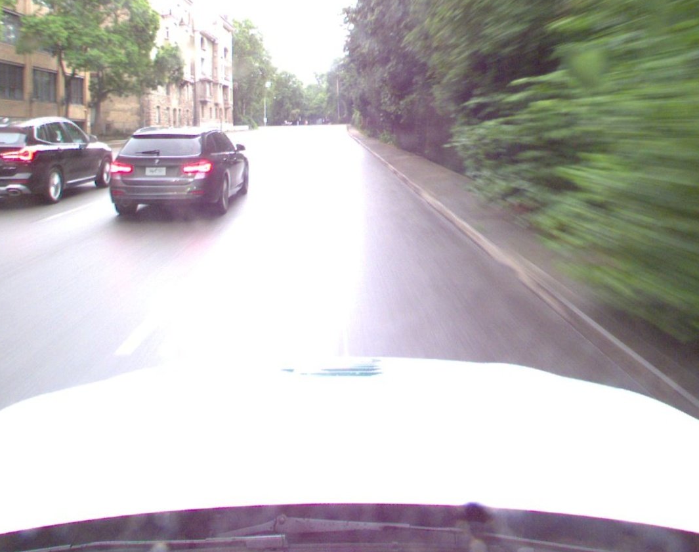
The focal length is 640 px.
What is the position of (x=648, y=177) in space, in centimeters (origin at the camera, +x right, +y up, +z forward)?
(155, 51, 337)

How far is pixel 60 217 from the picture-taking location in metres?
10.2

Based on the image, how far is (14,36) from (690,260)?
5466 centimetres

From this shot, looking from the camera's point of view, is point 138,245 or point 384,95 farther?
point 384,95

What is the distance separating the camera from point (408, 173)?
15.5 meters

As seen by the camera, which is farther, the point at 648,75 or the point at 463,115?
the point at 463,115

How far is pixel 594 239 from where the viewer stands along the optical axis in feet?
14.5

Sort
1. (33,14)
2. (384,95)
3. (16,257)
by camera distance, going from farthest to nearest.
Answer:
1. (33,14)
2. (384,95)
3. (16,257)

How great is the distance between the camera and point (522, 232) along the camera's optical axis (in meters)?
7.74

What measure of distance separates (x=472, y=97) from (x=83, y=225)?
6.56m

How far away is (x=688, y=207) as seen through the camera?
321cm

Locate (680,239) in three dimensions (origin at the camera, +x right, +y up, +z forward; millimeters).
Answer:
(1703, 204, 3430)

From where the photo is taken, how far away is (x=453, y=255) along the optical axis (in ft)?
23.7

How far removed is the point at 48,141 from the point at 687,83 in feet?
38.5

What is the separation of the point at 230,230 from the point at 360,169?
408 inches

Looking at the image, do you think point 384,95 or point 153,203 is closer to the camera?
point 153,203

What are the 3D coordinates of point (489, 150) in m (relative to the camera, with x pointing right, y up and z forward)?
(2.22, 1.96, 10.09)

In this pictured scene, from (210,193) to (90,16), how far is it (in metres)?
52.3

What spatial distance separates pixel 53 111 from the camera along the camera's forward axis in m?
53.6

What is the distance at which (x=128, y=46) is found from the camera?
146 ft

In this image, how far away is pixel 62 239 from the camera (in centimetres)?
837

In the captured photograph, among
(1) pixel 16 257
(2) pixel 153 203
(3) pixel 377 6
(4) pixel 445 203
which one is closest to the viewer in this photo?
(1) pixel 16 257

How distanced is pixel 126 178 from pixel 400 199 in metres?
5.02
